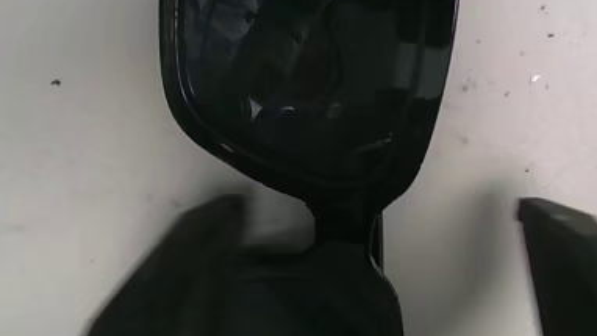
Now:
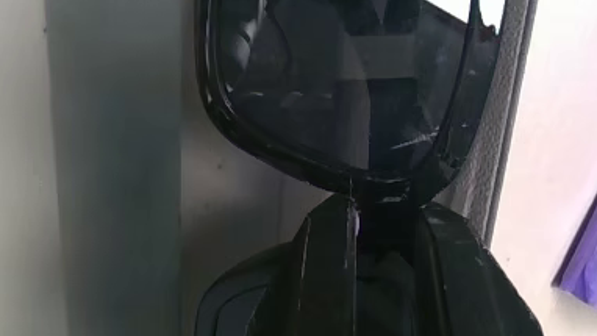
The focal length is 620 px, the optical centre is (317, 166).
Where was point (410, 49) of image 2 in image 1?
moved
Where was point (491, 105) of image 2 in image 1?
moved
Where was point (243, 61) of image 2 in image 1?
moved
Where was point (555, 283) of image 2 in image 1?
out of view
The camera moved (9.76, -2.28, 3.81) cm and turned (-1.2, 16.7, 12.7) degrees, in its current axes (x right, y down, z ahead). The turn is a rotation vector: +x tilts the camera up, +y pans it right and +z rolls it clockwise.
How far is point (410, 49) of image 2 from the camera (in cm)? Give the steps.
Same point in image 1: it moved, so can't triangulate
Depth ≈ 11.3 cm
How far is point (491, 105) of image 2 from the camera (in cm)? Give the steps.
Same point in image 1: it moved, so can't triangulate
Depth ≈ 12.2 cm
